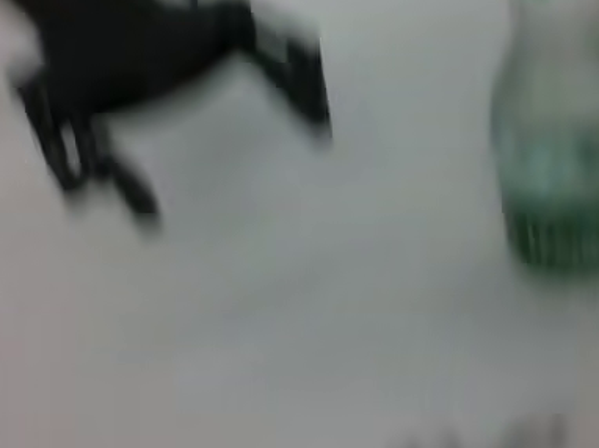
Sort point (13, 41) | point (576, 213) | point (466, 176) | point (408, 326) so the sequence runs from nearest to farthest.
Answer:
point (576, 213)
point (408, 326)
point (466, 176)
point (13, 41)

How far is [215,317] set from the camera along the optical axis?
0.47 meters

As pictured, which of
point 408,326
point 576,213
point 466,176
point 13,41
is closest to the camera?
point 576,213

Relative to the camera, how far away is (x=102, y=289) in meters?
0.50

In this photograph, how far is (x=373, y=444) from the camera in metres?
0.39

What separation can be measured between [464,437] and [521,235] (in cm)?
9.0

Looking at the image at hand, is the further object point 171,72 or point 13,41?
point 13,41

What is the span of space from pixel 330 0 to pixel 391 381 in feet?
1.12

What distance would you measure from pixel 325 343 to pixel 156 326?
3.47 inches

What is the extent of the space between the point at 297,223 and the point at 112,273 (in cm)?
9.9

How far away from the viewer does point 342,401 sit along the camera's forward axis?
1.350ft

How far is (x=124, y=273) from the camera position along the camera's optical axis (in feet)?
1.66

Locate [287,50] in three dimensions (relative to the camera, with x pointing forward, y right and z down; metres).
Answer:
(0.430, -0.005, -0.079)

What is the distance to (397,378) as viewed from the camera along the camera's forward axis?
1.356ft

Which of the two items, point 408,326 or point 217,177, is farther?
point 217,177

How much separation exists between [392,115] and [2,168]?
0.24m

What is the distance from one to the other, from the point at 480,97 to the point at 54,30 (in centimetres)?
24.4

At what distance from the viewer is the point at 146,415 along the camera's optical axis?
43.3 centimetres

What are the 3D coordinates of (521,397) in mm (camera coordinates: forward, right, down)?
(391, 92, 72)

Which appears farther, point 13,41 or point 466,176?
point 13,41

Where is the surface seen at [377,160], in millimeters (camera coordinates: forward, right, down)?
(527, 43, -35)

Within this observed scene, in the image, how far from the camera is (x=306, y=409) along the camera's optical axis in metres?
0.41

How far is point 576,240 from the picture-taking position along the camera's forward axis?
39.2cm
